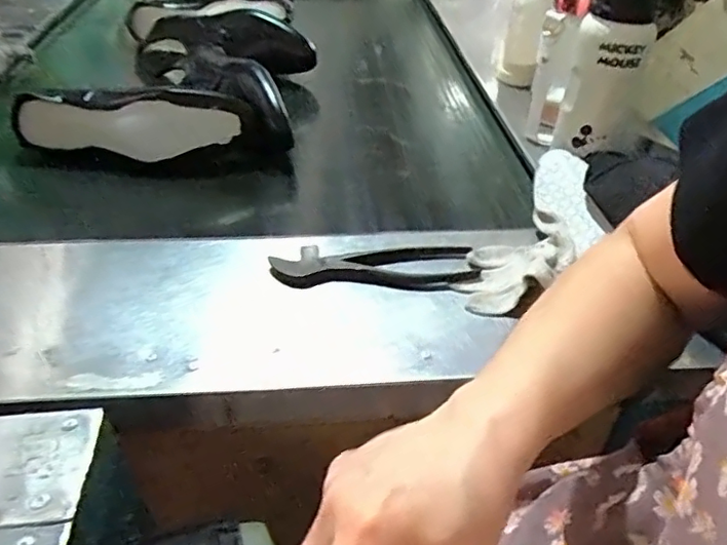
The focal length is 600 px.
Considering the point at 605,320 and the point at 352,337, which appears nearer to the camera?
the point at 605,320

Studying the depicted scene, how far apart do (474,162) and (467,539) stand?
4.379 ft

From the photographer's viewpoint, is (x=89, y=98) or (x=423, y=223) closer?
(x=89, y=98)

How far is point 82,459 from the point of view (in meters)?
0.39

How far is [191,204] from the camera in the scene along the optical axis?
83.1 centimetres

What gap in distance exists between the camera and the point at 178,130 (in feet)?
2.46

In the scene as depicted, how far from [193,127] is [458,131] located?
84.0 centimetres

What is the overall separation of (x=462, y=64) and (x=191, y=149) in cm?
85.7

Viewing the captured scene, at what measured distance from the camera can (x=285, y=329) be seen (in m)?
0.52

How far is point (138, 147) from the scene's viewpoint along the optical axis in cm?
76.6

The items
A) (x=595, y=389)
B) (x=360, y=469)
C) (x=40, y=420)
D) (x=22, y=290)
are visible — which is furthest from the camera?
(x=22, y=290)

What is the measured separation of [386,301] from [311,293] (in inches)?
2.73

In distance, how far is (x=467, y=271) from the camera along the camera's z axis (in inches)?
22.61

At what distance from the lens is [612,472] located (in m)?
0.40

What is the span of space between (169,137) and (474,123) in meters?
0.91

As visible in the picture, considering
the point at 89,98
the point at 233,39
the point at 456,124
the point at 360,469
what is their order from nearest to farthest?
1. the point at 360,469
2. the point at 89,98
3. the point at 233,39
4. the point at 456,124

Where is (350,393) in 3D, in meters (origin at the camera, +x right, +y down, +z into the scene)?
(-0.010, 0.096, 0.476)

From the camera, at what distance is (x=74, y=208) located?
0.80 metres

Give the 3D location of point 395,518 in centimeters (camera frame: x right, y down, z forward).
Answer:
(1.3, 9.7, 23.7)

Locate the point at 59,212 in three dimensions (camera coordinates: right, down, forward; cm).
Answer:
(-40.1, -7.9, 80.5)

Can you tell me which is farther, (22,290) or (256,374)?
(22,290)

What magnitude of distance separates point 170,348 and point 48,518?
0.17 m

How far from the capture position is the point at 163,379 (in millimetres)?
470
